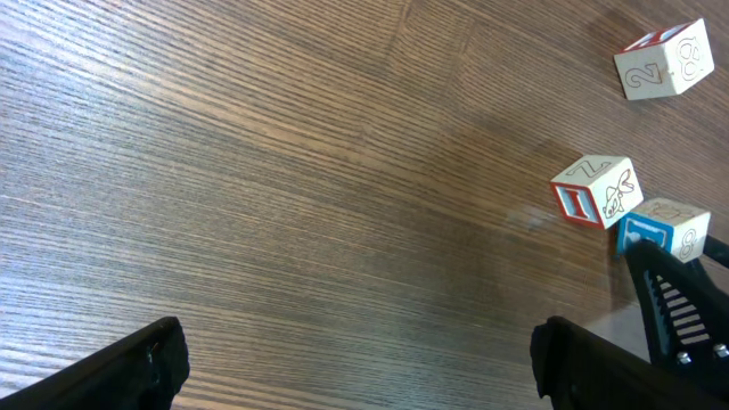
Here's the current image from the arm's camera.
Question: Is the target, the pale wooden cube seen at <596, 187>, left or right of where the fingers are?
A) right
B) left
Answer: A

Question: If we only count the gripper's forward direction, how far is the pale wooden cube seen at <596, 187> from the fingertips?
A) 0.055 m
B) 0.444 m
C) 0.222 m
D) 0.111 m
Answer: D

